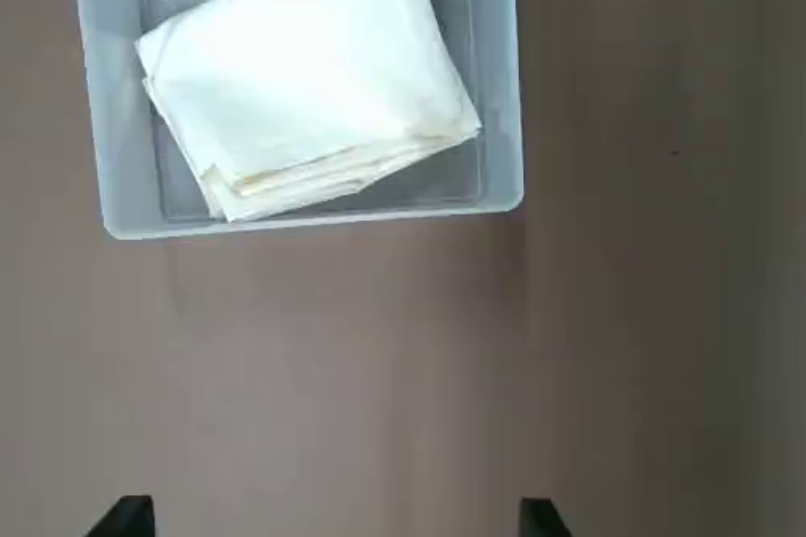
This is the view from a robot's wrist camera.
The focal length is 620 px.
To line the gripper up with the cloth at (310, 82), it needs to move 53 millimeters to the left.
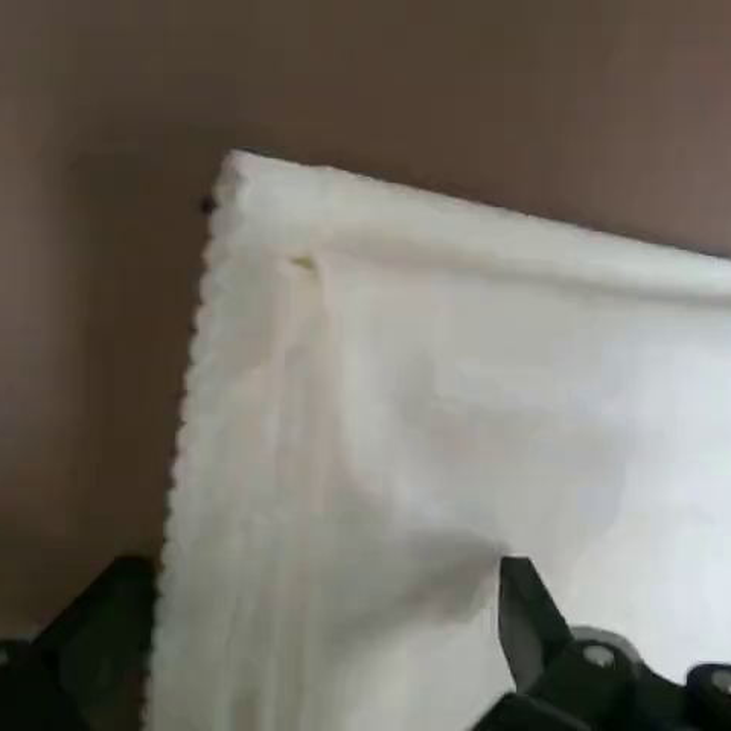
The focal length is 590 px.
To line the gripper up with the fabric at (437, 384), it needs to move 28 millimeters to the right.
